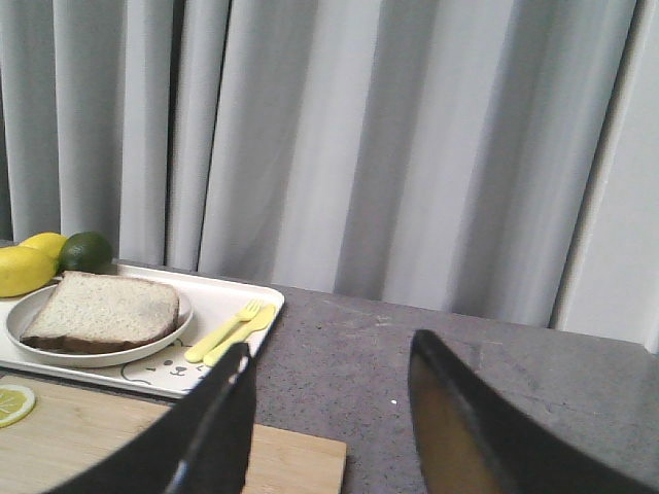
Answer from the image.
### Range to the bread at (95, 313)?
54.5 centimeters

### Measure the width of the bread at (95, 313) from the image.
13.8 centimeters

### what's the real distance the tray at (161, 375) to the bread at (95, 313)
10.0 centimeters

